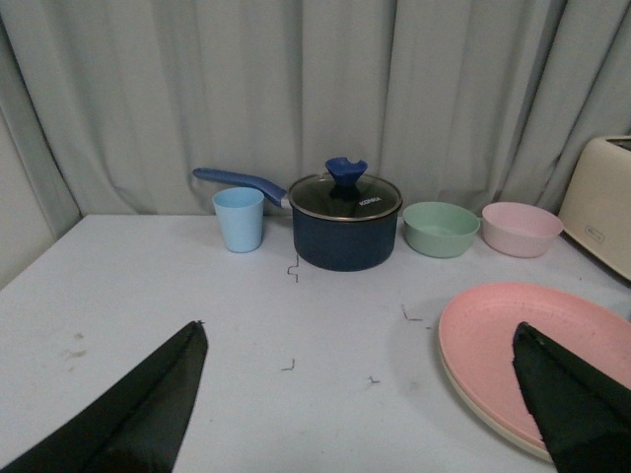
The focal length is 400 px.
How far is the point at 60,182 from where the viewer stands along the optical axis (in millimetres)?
655

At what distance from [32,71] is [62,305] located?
1.108 ft

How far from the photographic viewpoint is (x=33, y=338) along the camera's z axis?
45.8 cm

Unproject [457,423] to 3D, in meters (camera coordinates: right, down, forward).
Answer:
(0.133, 0.168, 0.363)

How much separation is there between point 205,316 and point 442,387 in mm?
287

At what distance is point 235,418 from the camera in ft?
1.212

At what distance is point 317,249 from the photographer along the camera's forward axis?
0.564 meters

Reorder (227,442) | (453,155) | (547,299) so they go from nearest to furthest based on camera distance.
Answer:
(227,442)
(547,299)
(453,155)

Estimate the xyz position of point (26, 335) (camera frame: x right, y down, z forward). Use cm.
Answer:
(-34.4, 11.1, 46.3)

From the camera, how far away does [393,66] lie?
553 mm

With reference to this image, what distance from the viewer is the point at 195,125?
0.614m

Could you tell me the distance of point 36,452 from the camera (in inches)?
2.37

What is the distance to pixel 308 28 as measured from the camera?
20.70 inches

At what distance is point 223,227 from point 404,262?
279 millimetres

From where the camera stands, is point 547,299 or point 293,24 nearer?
point 547,299

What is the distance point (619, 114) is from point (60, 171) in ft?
2.936

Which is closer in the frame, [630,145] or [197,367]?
[197,367]

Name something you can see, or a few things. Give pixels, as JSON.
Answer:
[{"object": "pink plate", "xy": [503, 345]}]
